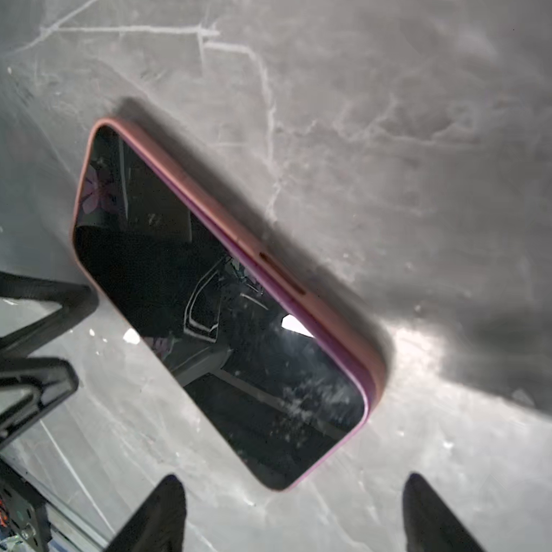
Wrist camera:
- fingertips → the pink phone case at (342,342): 1.8 inches
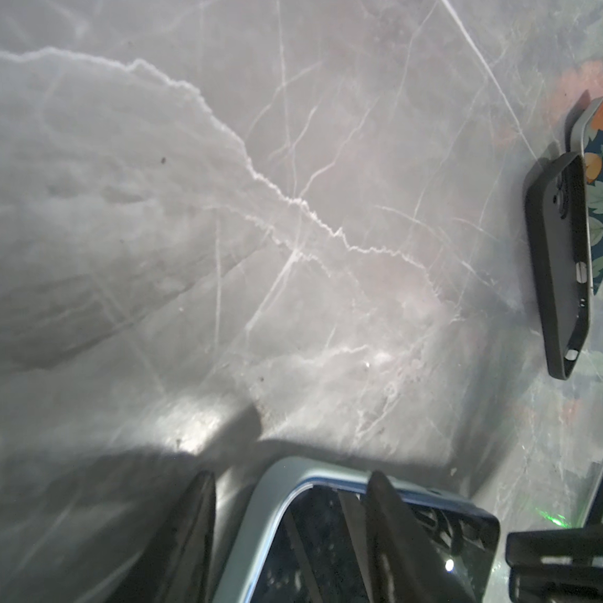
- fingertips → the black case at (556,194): 10.1 inches
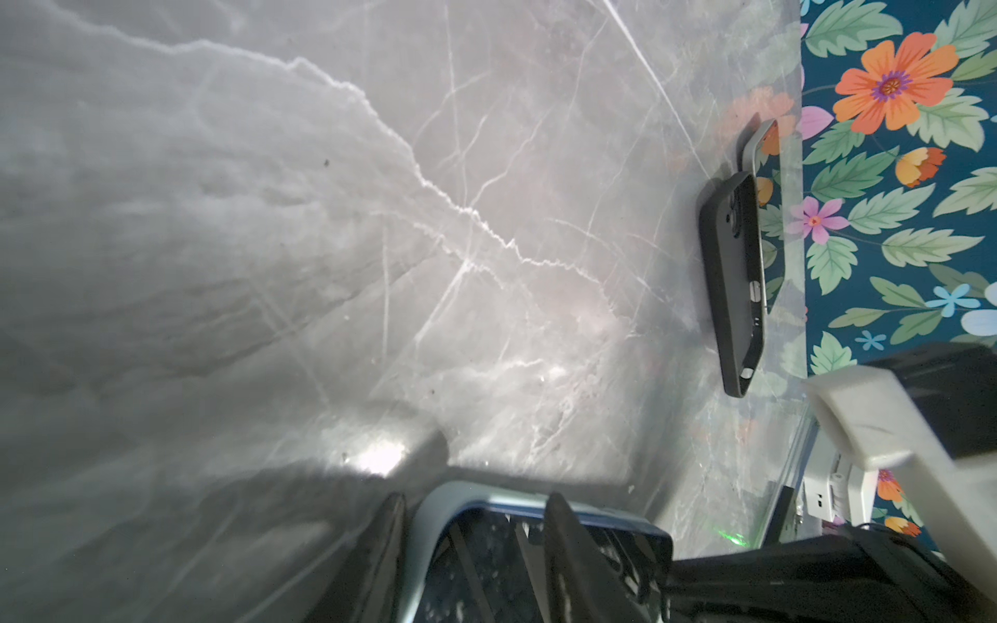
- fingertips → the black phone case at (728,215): 9.9 inches
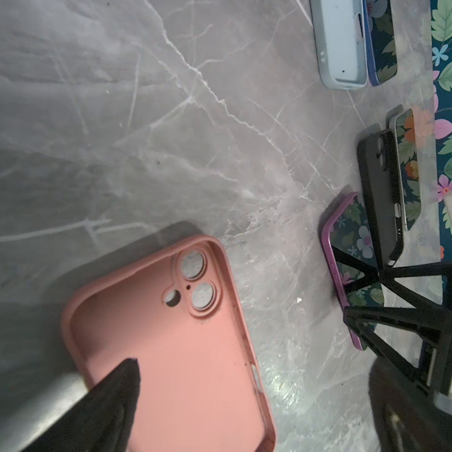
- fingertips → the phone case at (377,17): 13.7 inches
